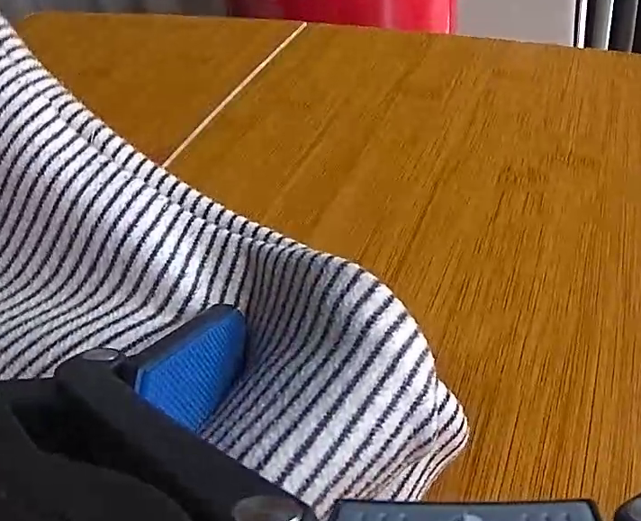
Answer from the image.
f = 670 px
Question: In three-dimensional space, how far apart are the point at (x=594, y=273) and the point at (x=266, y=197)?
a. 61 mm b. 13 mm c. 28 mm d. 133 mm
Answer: d

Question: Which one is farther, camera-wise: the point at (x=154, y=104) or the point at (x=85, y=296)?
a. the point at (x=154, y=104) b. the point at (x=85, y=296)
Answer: a

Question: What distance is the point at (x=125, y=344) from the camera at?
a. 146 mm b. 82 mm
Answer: a

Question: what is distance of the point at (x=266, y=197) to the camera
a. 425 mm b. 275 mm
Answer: b

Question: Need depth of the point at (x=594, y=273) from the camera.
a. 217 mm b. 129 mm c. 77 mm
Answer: a

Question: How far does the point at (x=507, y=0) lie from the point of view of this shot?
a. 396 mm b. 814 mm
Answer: b

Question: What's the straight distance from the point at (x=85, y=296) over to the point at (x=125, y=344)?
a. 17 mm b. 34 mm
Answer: a

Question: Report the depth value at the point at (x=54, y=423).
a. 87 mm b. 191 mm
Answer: a

